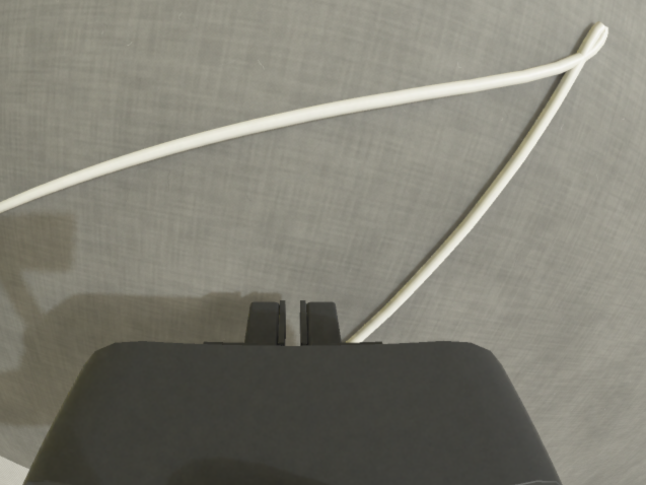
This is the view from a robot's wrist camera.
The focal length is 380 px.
tip-to-pixel (112, 253) offset (centimetres; use signs: + is right and up and forward) = -8.1, +1.2, +2.5
pixel (573, 112) observed depth (centimetres) = 11.8
Wrist-cam up/down from the gripper axis toward pixel (247, 32) = up
pixel (573, 112) left or right of hand = right
remaining stroke from the gripper tips to pixel (247, 32) (centimetres) = 2.3
lateral move to align with pixel (247, 32) (centimetres; use signs: + is right) = -1.6
wrist-cam vertical offset from the tool axis to pixel (573, 112) (centimetres; count up as positive) = +8.2
